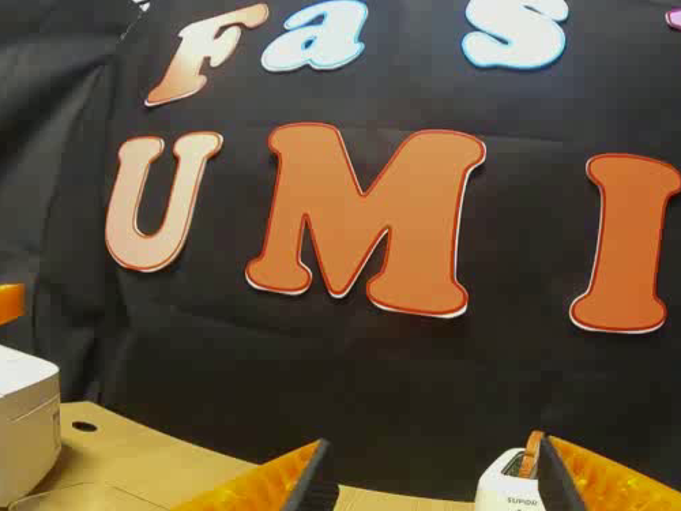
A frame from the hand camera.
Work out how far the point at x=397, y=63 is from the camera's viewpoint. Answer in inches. 27.1 inches.
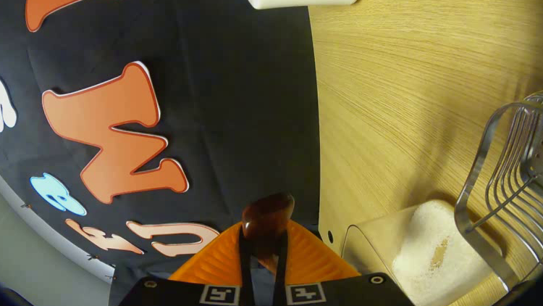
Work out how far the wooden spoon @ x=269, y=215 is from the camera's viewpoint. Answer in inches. 4.4 inches.
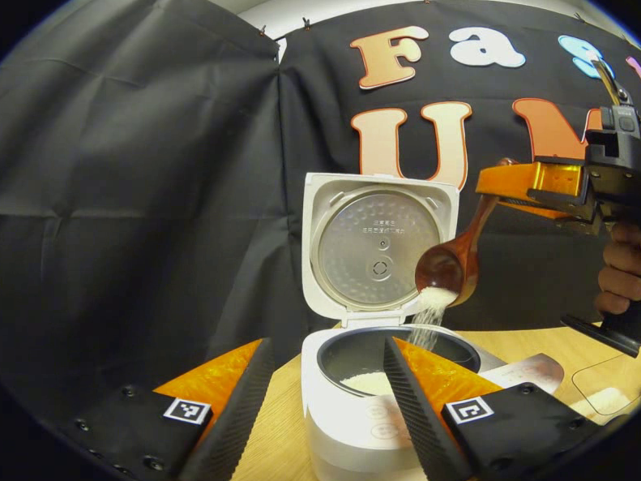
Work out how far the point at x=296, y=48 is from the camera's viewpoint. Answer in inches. 33.8 inches.
